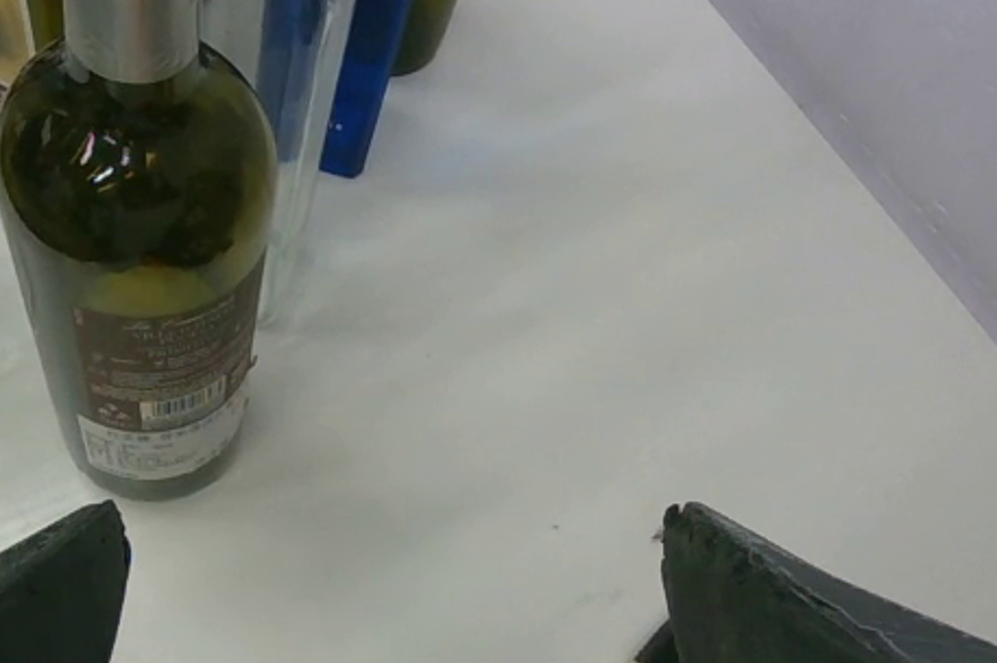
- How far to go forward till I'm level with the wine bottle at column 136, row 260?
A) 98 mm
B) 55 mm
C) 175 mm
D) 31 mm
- A) 98 mm
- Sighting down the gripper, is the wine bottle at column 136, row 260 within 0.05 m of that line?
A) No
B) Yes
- A) No
